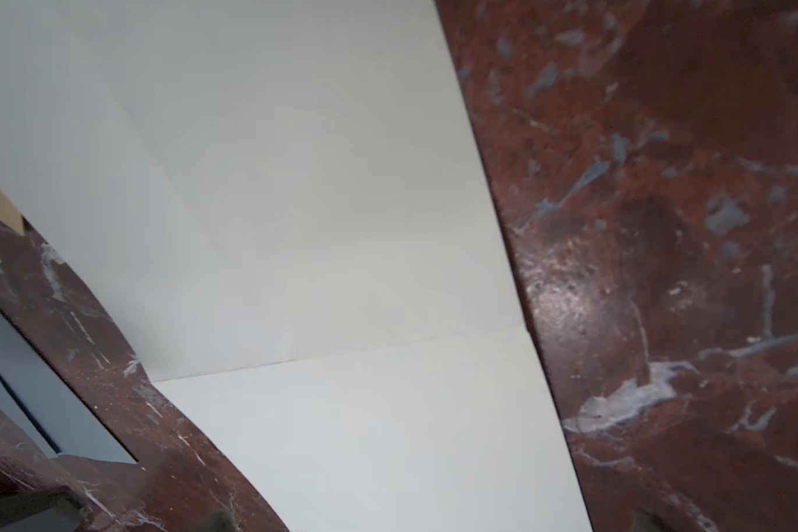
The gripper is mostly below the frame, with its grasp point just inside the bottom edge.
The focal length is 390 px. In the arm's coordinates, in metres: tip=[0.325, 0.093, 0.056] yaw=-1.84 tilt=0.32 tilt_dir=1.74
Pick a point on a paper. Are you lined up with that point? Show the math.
Paper: pixel (215, 118)
Going straight down, the gripper lands at: (476, 373)
Offset right in the image ≈ -0.082 m
Offset up in the image ≈ 0.072 m
Image right, in the arm's axes = (cos(yaw), sin(yaw)) = (cos(-1.84), sin(-1.84)) = (-0.266, -0.964)
Image up, in the arm's axes = (-sin(yaw), cos(yaw)) = (0.964, -0.266)
Move = offset right · image right + offset up · image up = -0.082 · (-0.266, -0.964) + 0.072 · (0.964, -0.266) = (0.091, 0.060) m
Target = tip + move = (0.325, 0.093) + (0.091, 0.060) = (0.416, 0.153) m
Distance to move = √(0.091² + 0.060²) = 0.109 m
Lined up (within 0.02 m)? 0.109 ≥ 0.02, so no
